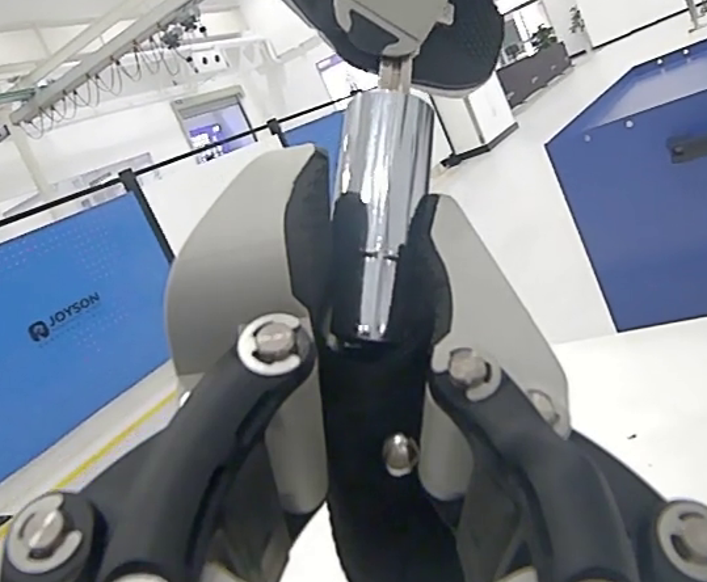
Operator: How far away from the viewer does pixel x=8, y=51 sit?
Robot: 628.6 cm
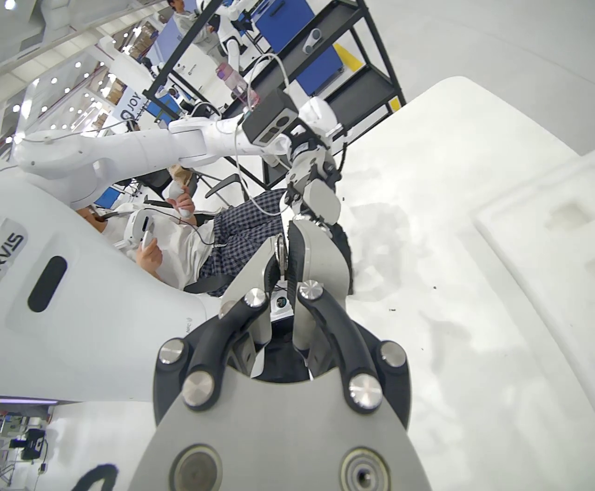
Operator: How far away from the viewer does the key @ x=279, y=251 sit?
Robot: 11.6 cm
